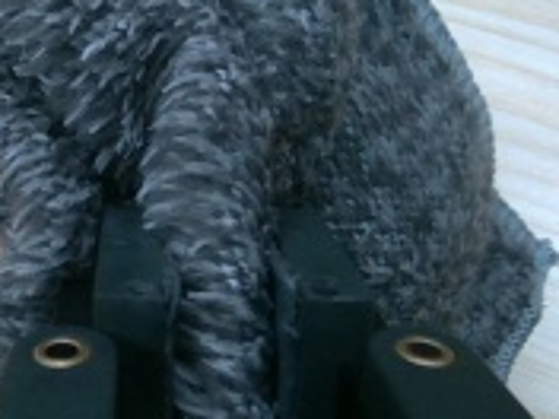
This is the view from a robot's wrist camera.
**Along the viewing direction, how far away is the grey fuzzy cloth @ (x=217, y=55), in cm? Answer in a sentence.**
The camera sees the grey fuzzy cloth @ (x=217, y=55) at a depth of 8.4 cm.

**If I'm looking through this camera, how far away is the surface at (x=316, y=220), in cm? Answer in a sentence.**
The surface at (x=316, y=220) has a depth from the camera of 9.2 cm.

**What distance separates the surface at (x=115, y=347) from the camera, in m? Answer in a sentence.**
The distance from the camera to the surface at (x=115, y=347) is 0.070 m.

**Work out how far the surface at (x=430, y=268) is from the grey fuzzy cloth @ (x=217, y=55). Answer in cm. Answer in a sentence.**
A straight line from the surface at (x=430, y=268) to the grey fuzzy cloth @ (x=217, y=55) would be 5.1 cm long.

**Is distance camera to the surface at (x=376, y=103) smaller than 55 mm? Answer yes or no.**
No.

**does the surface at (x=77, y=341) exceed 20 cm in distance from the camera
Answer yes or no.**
No.

